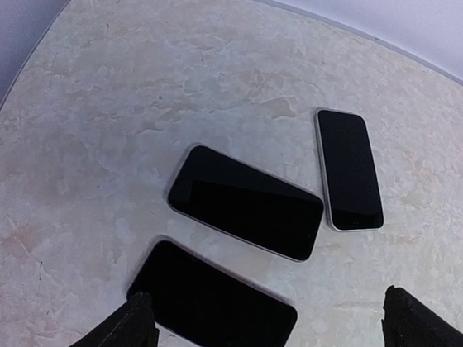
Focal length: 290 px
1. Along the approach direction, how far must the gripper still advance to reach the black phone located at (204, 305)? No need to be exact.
Approximately 92 mm
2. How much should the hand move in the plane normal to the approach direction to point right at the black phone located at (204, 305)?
54 mm to the left and 124 mm down
